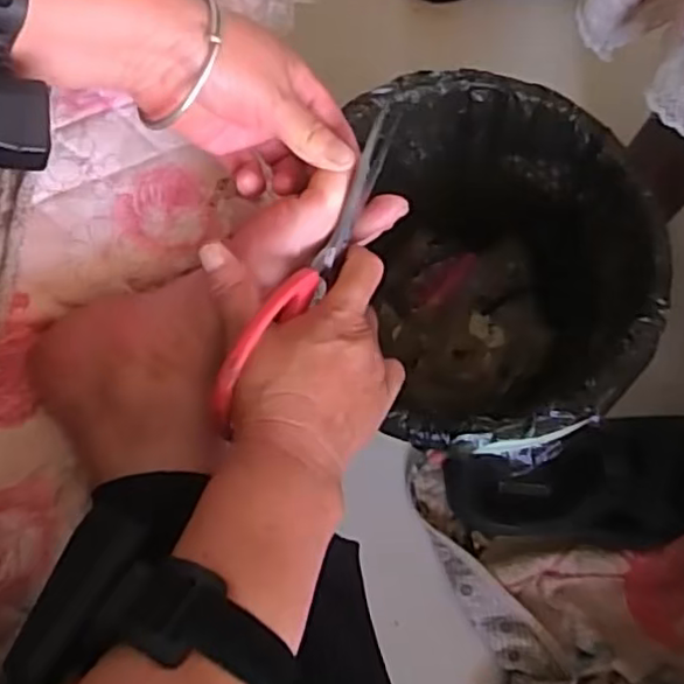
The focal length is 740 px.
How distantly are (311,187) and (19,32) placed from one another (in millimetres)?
155

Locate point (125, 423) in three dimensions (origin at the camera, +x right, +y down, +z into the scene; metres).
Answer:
(-0.113, 0.042, 0.395)

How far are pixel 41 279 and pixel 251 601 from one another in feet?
0.761

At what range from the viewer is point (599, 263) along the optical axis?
58.3 centimetres

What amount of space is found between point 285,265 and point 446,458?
408 millimetres

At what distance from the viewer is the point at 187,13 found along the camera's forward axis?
334mm

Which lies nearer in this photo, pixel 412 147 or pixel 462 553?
pixel 412 147

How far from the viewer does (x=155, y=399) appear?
1.297 feet

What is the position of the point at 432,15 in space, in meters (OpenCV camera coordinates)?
(0.114, -0.411, 0.914)

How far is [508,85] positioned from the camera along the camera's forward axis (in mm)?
551

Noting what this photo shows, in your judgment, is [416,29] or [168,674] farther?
[416,29]

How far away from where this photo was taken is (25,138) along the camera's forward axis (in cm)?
29.6

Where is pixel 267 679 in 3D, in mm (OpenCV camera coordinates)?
(-28, 126, 286)

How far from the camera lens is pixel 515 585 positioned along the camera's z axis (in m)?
0.717

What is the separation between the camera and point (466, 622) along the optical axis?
0.706m

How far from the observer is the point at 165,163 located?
0.442 meters

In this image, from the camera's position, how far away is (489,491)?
72.0 centimetres

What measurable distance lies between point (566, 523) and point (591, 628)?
0.105 meters

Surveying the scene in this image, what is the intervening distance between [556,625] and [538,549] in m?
0.071

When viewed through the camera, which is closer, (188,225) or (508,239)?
(188,225)

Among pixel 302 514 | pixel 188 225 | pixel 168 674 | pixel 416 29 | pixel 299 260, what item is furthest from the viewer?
pixel 416 29

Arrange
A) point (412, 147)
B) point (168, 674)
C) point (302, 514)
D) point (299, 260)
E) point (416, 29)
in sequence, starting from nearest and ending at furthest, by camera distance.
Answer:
1. point (168, 674)
2. point (302, 514)
3. point (299, 260)
4. point (412, 147)
5. point (416, 29)

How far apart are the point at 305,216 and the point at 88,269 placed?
0.135 meters
